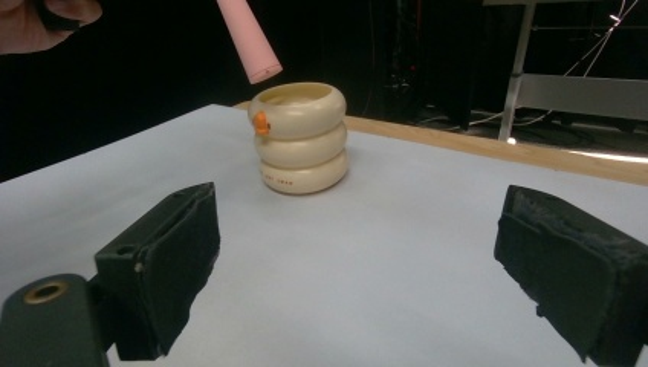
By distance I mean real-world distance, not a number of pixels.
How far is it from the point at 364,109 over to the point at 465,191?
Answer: 142.3 cm
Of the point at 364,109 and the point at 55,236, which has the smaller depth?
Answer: the point at 55,236
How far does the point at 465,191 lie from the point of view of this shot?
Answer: 33.8 cm
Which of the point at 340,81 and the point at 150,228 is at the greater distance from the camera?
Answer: the point at 340,81
